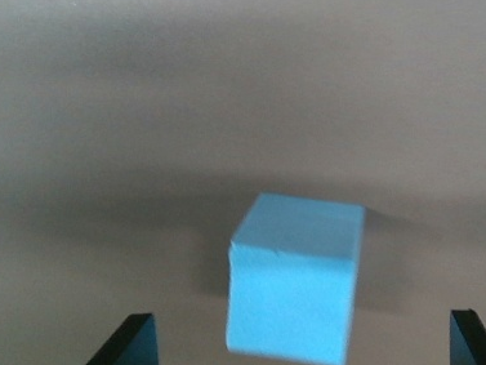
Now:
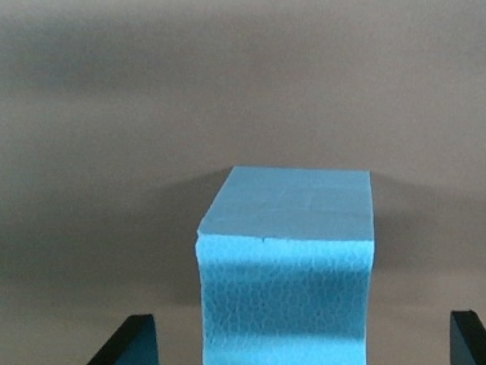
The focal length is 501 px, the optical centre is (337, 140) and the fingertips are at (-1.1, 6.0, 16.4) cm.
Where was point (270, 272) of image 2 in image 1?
[282, 276]
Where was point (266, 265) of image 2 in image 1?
[279, 270]
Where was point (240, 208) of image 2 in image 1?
[262, 226]
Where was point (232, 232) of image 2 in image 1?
[256, 244]
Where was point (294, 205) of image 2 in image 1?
[302, 228]
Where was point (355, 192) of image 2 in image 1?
[348, 222]
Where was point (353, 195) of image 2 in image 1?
[347, 224]
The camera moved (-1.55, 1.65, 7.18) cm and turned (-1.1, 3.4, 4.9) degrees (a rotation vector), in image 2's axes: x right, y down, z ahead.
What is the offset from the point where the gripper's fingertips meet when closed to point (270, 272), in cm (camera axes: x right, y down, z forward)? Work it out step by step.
Same point in image 1: (282, 276)
Lens distortion: small
Without the rotation = (282, 276) rotated by (1.1, -3.4, -4.9) degrees = (264, 272)
Shift in x = 264 - 270 = -6 px, too small to triangulate
Depth by eye ≈ 15.3 cm
Right of the camera = (x - centre x) · depth / focal length = (270 - 337) · 15.3 / 501 = -2.0 cm
Down from the camera = (y - centre y) · depth / focal length = (272 - 140) · 15.3 / 501 = 4.0 cm
From the fingertips = (right, down, depth) - fingertips = (-2.0, 4.0, 15.3) - (-1.1, 6.0, 16.4) = (-0.9, -2.0, -1.1) cm
Would closing now pinch that exact spot? no
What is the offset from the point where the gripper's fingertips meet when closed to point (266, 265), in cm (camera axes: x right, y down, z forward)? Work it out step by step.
Same point in image 1: (279, 270)
Lens distortion: small, but the shift is too small to rely on once the turn is undone
Depth by eye ≈ 15.2 cm
Right of the camera = (x - centre x) · depth / focal length = (266 - 337) · 15.2 / 501 = -2.2 cm
Down from the camera = (y - centre y) · depth / focal length = (265 - 140) · 15.2 / 501 = 3.8 cm
From the fingertips = (right, down, depth) - fingertips = (-2.2, 3.8, 15.2) - (-1.1, 6.0, 16.4) = (-1.1, -2.2, -1.2) cm
Would closing now pinch that exact spot? no
